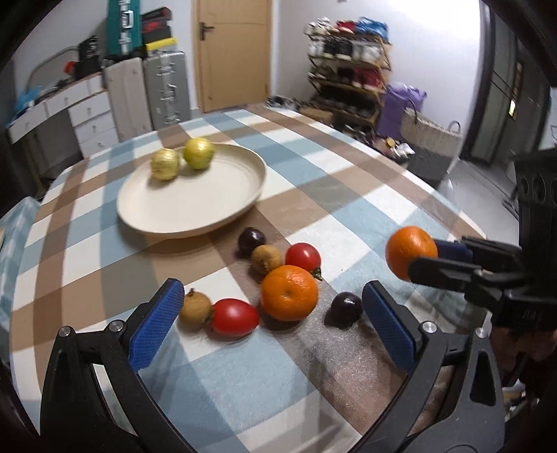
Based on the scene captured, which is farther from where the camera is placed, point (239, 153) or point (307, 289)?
point (239, 153)

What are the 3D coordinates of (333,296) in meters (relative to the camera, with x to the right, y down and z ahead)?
(0.057, 0.074, 0.190)

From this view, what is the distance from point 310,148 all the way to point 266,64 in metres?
2.774

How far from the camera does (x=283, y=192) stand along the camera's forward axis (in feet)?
1.010

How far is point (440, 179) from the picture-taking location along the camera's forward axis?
1.083 metres

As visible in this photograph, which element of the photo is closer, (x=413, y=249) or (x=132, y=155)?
(x=413, y=249)

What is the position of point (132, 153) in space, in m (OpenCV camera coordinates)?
(-0.339, -0.158, 0.419)

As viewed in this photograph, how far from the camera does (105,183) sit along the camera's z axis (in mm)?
327

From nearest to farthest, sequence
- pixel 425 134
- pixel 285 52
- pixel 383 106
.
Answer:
pixel 425 134 → pixel 383 106 → pixel 285 52

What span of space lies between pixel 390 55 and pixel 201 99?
2.162m

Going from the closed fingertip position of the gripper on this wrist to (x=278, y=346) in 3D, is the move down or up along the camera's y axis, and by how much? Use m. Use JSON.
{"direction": "down", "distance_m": 0.070}

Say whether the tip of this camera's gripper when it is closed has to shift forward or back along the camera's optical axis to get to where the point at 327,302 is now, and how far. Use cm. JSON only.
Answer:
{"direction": "forward", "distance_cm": 5.4}

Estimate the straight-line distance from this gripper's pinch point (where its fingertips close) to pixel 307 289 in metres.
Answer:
0.041

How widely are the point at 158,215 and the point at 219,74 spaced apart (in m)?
2.655

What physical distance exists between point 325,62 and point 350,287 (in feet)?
7.108

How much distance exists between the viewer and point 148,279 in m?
0.193

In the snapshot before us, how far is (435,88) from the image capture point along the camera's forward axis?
3.612 ft

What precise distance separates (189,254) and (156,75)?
6.386ft

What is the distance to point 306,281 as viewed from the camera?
15.9 centimetres

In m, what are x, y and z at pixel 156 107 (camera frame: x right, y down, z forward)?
(-1.061, -1.012, 1.535)

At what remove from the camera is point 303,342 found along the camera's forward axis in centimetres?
15.7

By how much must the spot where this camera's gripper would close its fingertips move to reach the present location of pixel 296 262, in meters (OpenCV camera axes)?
(0.021, 0.004, 0.060)

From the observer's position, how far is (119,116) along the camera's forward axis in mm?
1378

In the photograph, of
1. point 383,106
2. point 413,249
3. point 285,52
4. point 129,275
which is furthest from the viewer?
point 285,52

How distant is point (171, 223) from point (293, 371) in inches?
8.48

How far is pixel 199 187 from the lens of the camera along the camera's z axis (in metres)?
0.305

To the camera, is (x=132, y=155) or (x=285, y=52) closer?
(x=132, y=155)
